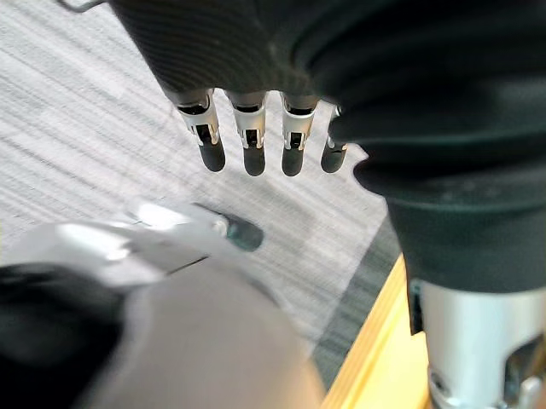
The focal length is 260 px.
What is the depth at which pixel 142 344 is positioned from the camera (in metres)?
0.101

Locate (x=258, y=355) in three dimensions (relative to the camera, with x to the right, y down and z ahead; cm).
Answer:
(-1.2, 7.9, 14.2)

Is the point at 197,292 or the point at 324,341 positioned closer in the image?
the point at 197,292

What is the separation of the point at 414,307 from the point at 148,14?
0.104 meters

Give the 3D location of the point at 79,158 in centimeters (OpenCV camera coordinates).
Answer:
(-37.5, -10.0, 47.8)

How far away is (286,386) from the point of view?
15.3cm

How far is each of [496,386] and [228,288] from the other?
14.2 cm

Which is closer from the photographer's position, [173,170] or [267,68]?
[267,68]

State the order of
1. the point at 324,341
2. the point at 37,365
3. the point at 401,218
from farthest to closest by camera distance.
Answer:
the point at 324,341
the point at 37,365
the point at 401,218

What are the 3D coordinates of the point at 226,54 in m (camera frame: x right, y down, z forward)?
(-0.016, -0.046, 0.075)

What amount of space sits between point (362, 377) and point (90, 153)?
2.058 ft

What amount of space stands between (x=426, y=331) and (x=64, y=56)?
26.55 inches

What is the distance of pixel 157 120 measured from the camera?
50.7cm

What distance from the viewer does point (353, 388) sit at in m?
0.429

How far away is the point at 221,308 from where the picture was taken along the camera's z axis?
14.8 cm

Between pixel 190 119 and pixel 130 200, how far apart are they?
1.428 feet

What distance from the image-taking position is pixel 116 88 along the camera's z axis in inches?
19.28

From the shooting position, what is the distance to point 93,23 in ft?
1.571

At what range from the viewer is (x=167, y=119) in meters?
0.511

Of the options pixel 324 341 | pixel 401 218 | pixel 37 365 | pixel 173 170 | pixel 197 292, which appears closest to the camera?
pixel 401 218

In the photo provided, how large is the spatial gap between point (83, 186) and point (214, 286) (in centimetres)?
46.6

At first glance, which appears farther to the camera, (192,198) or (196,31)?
(192,198)

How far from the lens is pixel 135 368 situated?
93 millimetres
